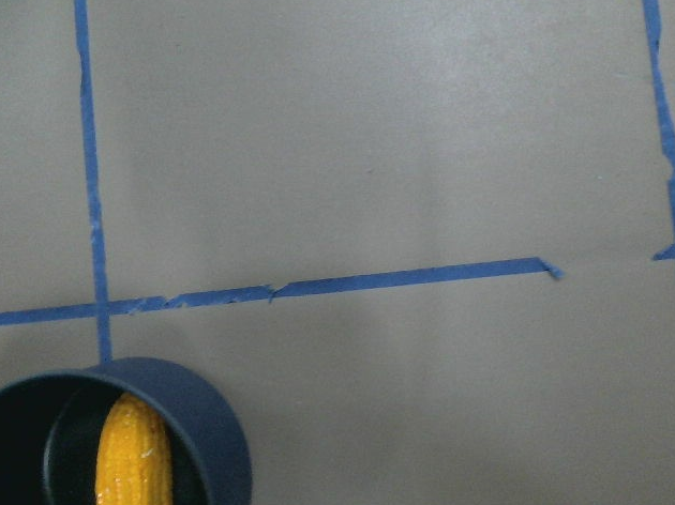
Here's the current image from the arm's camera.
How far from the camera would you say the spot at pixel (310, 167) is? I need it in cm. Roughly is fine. 35
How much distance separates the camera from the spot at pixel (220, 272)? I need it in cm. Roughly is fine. 36
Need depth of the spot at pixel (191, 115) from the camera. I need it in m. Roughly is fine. 0.36
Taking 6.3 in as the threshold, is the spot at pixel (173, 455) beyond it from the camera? Yes.
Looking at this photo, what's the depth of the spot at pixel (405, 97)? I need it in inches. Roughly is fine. 14
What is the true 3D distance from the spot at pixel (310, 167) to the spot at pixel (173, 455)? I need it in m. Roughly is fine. 0.23
